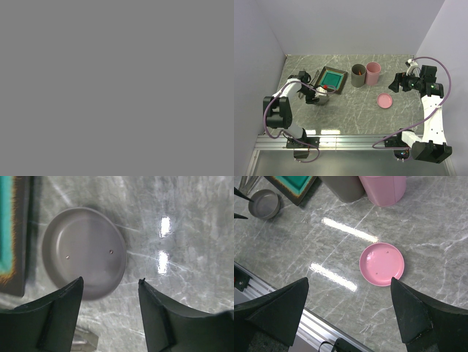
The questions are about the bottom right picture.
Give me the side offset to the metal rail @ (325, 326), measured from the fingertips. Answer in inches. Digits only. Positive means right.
-3.2
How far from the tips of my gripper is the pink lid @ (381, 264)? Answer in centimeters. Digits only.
24.6
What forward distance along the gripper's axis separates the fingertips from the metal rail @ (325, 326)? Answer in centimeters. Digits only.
5.1
